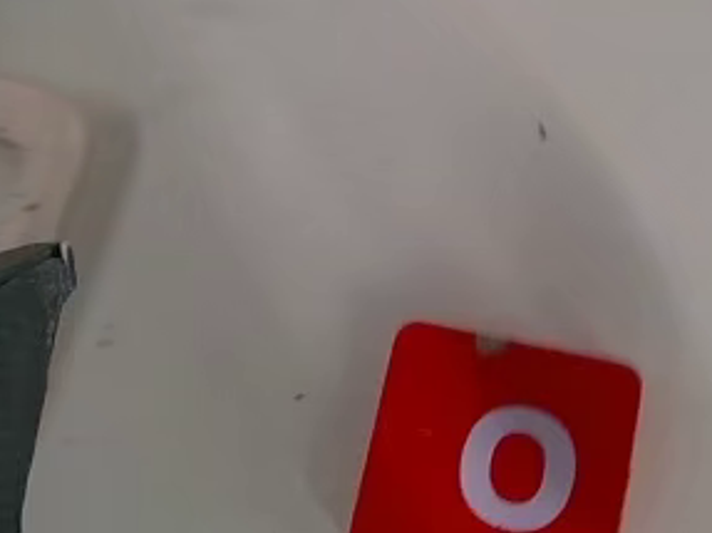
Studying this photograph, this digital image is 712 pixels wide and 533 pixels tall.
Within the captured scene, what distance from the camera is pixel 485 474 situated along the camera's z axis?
137mm

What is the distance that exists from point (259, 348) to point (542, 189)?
0.052 metres

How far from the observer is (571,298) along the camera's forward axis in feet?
0.494

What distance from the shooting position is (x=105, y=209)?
17.2cm

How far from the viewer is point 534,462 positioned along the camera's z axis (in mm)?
136

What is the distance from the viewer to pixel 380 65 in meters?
0.168

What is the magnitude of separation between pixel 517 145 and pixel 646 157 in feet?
0.068

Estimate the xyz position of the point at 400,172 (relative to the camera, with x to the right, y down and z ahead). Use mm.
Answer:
(8, -16, 164)

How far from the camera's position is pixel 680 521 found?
0.138 meters

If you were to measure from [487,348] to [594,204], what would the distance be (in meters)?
0.031

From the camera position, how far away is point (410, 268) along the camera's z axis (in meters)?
0.159

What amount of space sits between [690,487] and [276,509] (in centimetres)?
6.1

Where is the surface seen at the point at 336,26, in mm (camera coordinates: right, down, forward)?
(-3, -43, 172)

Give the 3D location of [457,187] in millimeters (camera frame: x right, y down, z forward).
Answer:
(17, -13, 161)

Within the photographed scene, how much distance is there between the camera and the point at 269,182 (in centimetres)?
16.8

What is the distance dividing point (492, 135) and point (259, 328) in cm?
5.0

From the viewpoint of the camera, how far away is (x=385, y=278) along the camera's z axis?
15.9cm
